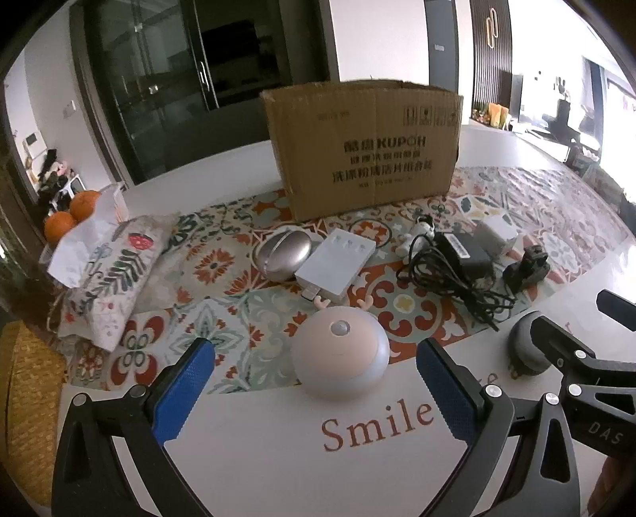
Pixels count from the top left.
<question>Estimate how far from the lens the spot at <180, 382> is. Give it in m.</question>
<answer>0.08 metres.</answer>
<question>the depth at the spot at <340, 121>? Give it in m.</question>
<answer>0.21 metres.</answer>
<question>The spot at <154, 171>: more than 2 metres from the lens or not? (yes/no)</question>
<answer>No.</answer>
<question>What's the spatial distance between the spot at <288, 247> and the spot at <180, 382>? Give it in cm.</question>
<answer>17 centimetres.</answer>
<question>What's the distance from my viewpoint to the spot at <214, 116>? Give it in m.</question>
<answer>0.55 metres.</answer>
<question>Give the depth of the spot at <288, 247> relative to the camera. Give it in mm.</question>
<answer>232 millimetres.</answer>
